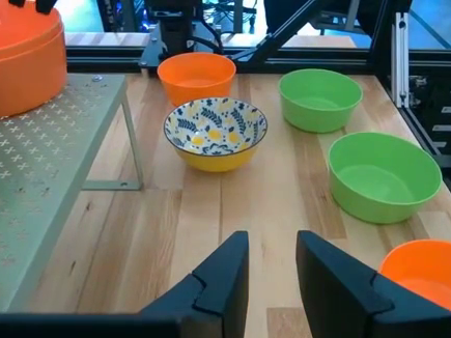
### To get my fingers lined up with the plain bright green round bowl near x=385, y=175, which way and how far do I move sideways, in centimetres?
Right by 16.3 cm.

### Left or right of the gripper: the orange bowl near x=439, y=269?
Right.

### distance from camera to the orange bowl near x=439, y=269, in centimetres?
About 29.3 cm.

### As seen by the hand camera, should the hand move up or down to line up on the orange bowl near x=439, y=269?
Down.

### What forward advance puts the fingertips level with the plain bright green round bowl near x=385, y=175, in centimetres?
About 29.8 cm.

